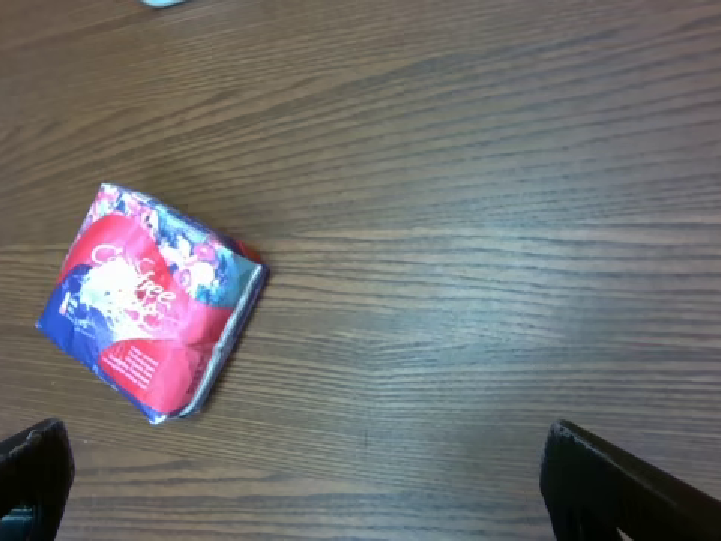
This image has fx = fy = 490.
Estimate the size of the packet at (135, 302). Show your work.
True size ~ 13.3 cm
Endpoints: (63, 265), (230, 351)
Size in pixels = sqrt((230 - 63)**2 + (351 - 265)**2) = 188 px
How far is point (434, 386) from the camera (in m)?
0.299
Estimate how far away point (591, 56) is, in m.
0.298
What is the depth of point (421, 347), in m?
0.305
